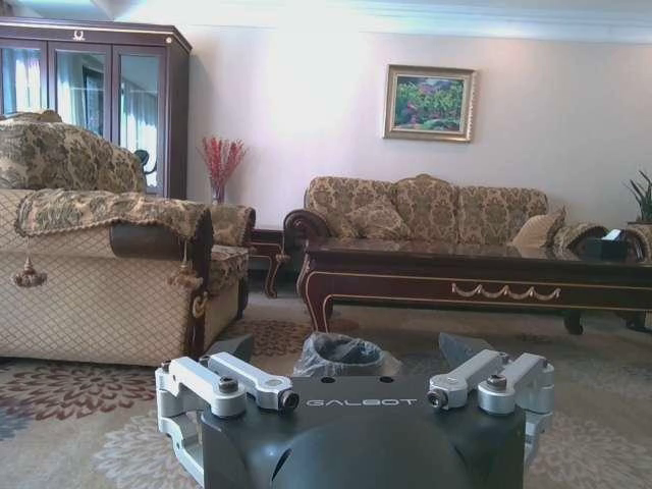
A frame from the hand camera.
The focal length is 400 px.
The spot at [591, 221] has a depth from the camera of 3.58m.
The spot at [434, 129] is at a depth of 3.65m.
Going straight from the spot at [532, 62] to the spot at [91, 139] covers 3.62m.
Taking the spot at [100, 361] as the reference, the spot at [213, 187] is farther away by 2.05m.
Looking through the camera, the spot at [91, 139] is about 1.83m away.
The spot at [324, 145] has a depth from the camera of 3.68m.
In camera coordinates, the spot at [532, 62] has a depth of 3.59m.
